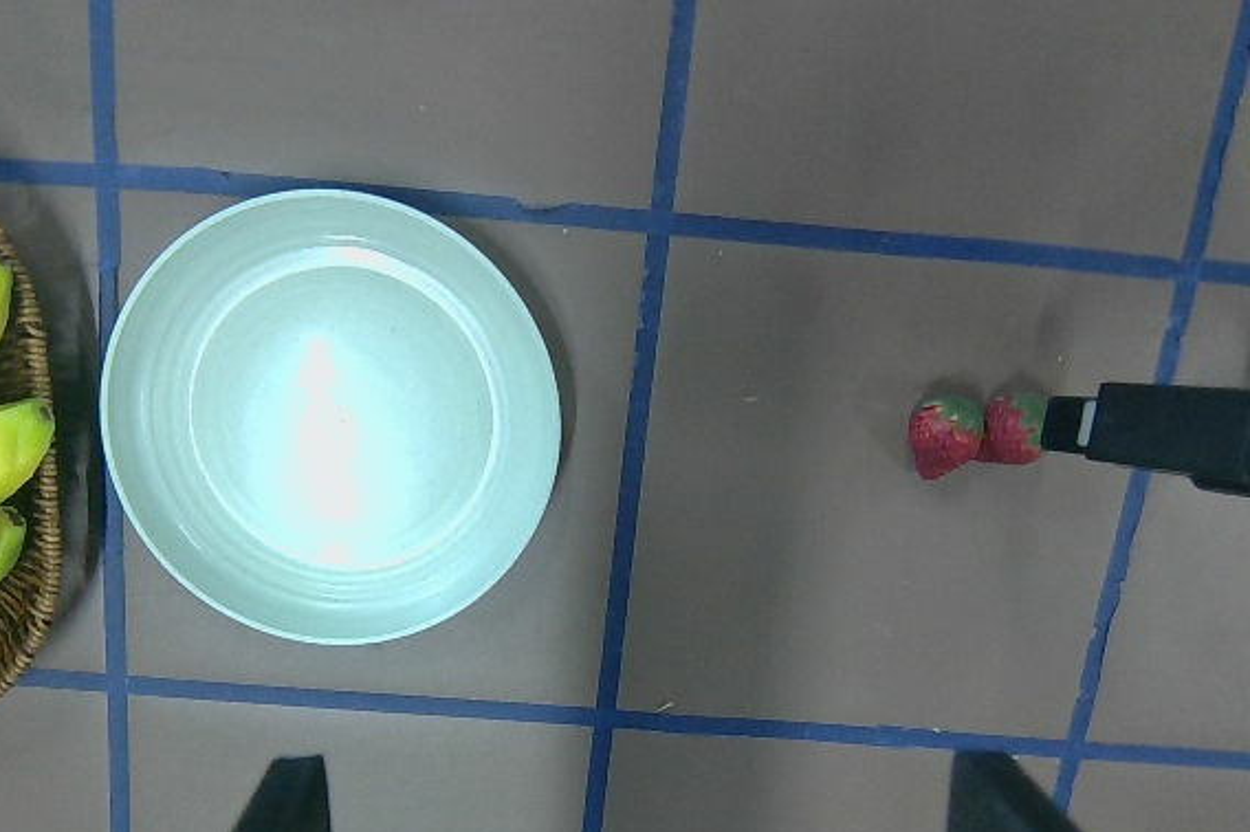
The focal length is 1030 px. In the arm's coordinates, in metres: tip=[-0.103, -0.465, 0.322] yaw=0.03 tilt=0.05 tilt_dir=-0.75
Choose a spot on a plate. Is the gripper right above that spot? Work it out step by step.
Plate: at (333, 401)
Spot straight below the gripper: (577, 439)
Offset right in the picture ≈ -0.109 m
Offset up in the picture ≈ 0.020 m
Picture right, in the arm's axes = (cos(yaw), sin(yaw)) = (cos(0.03), sin(0.03)) = (1.000, 0.030)
Picture up, in the arm's axes = (-sin(yaw), cos(yaw)) = (-0.030, 1.000)
Move = offset right × picture right + offset up × picture up = -0.109 × (1.000, 0.030) + 0.020 × (-0.030, 1.000) = (-0.110, 0.017) m
Target = tip + move = (-0.103, -0.465) + (-0.110, 0.017) = (-0.213, -0.448) m
Length of the move = √((-0.110)² + 0.017²) = 0.111 m
Lined up (within 0.02 m)? 0.111 ≥ 0.02, so no
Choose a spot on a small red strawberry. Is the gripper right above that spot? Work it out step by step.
Small red strawberry: at (945, 428)
Spot straight below the gripper: (577, 439)
Offset right in the picture ≈ 0.159 m
Offset up in the picture ≈ 0.006 m
Picture right, in the arm's axes = (cos(yaw), sin(yaw)) = (cos(0.03), sin(0.03)) = (1.000, 0.030)
Picture up, in the arm's axes = (-sin(yaw), cos(yaw)) = (-0.030, 1.000)
Move = offset right × picture right + offset up × picture up = 0.159 × (1.000, 0.030) + 0.006 × (-0.030, 1.000) = (0.159, 0.011) m
Target = tip + move = (-0.103, -0.465) + (0.159, 0.011) = (0.056, -0.454) m
Length of the move = √(0.159² + 0.011²) = 0.159 m
Lined up (within 0.02 m)? 0.159 ≥ 0.02, so no
